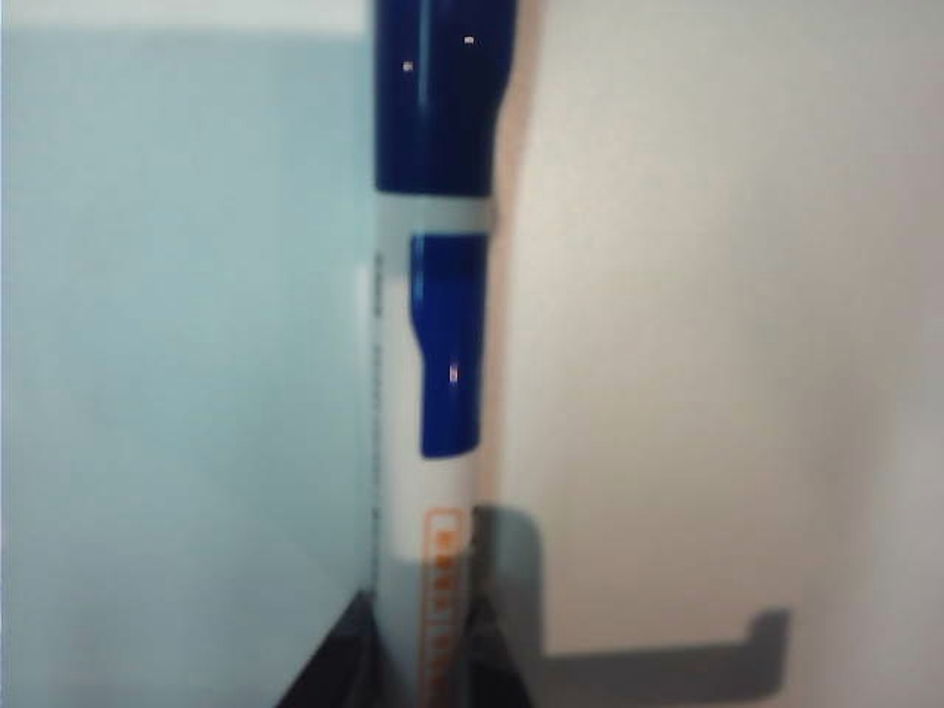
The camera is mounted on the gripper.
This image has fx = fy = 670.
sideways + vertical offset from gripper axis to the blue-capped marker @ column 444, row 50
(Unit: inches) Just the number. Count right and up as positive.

[0.2, 2.9]

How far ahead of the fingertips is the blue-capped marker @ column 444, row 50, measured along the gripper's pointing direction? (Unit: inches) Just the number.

0.6

